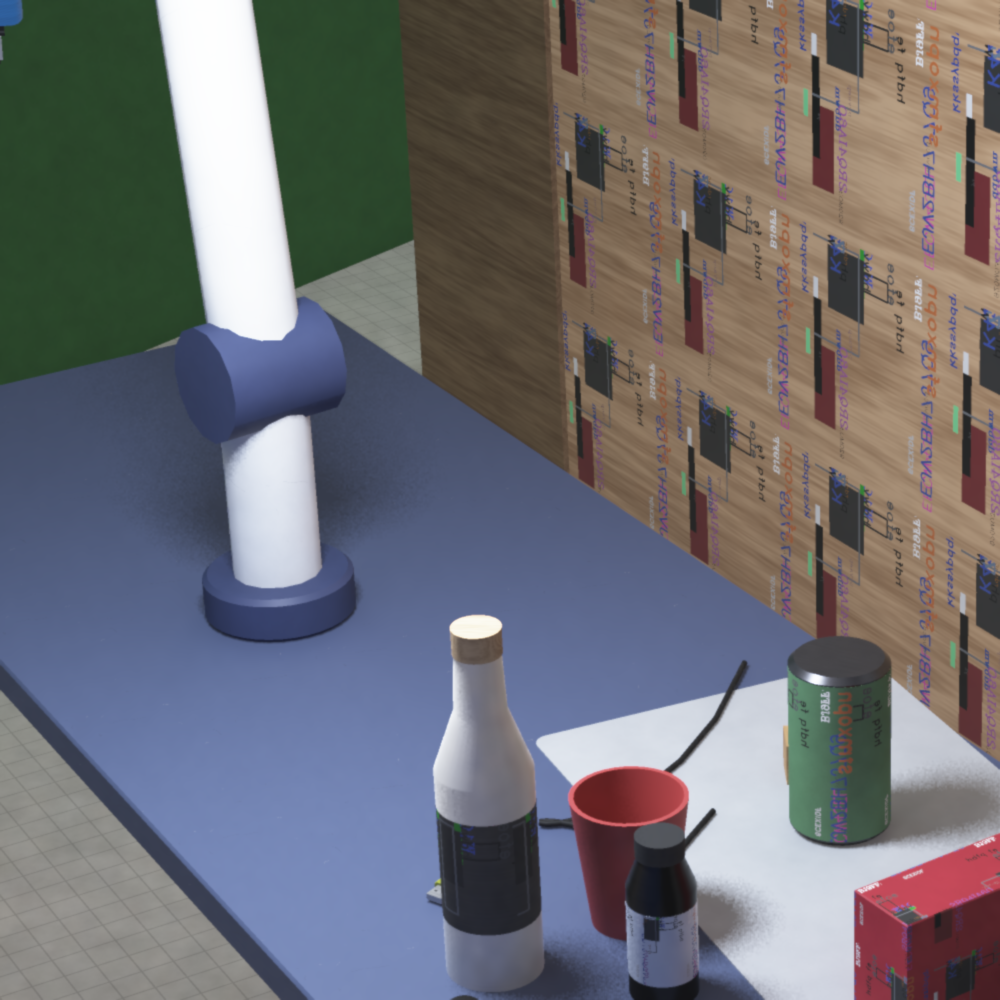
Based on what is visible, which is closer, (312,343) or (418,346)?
(312,343)

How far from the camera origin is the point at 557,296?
4577mm

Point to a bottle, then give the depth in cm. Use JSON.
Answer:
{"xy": [662, 917], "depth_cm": 184.3}

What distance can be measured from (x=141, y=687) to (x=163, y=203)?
3007 millimetres

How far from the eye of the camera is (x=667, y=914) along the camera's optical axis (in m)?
1.842

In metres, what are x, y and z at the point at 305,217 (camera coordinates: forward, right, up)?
(5.469, -0.338, 0.491)

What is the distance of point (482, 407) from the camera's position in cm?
488.9

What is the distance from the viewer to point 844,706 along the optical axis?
198.1 centimetres

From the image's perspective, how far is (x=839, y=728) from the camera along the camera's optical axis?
78.25 inches

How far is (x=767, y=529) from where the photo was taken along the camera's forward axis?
2858 millimetres

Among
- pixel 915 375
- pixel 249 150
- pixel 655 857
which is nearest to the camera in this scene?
pixel 655 857

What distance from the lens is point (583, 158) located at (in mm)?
3001

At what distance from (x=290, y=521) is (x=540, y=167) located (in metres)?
2.265

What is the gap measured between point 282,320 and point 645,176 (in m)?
0.717

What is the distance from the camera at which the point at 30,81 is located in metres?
4.928

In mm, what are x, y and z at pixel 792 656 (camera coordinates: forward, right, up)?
(2009, 187, -100)

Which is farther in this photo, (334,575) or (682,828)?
(334,575)

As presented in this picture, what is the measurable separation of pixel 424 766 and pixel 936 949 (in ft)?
1.515
